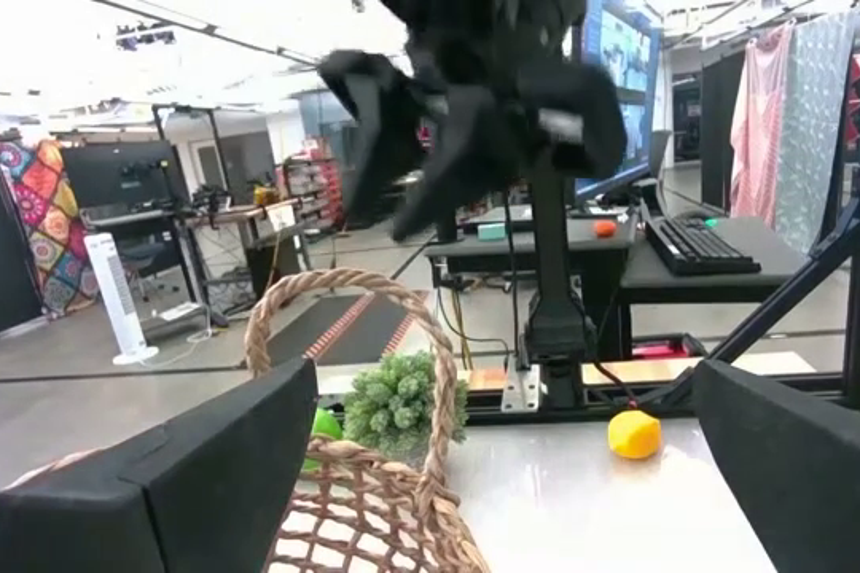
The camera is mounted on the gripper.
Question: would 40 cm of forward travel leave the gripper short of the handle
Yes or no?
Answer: no

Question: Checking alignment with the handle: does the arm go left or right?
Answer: left

